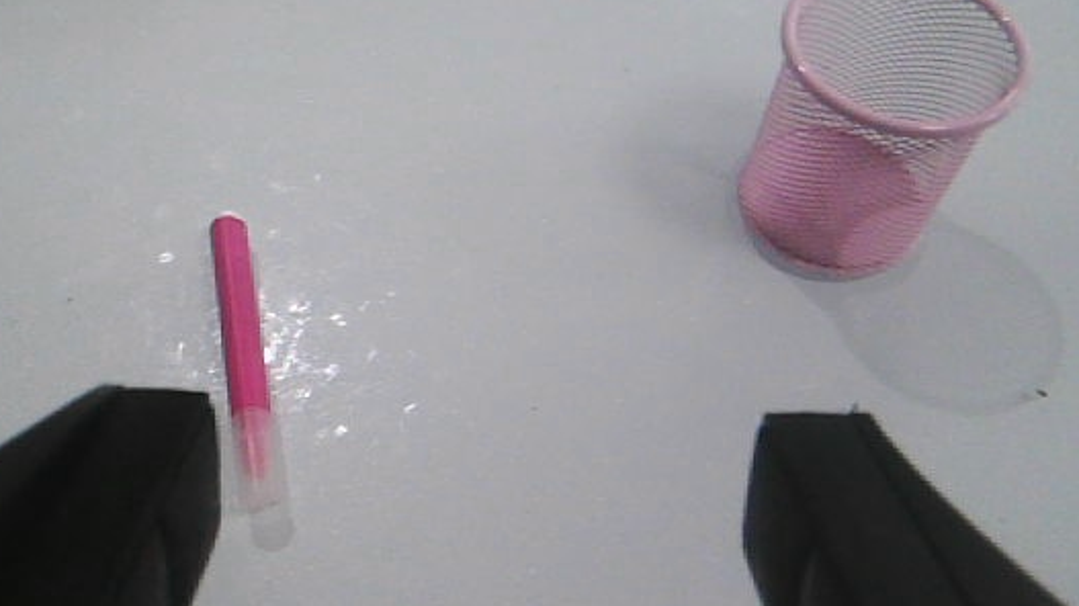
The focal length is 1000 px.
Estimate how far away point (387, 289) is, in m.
0.425
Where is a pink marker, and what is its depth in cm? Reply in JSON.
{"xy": [263, 488], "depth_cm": 37.5}
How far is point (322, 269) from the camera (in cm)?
43.1
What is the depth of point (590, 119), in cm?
48.0
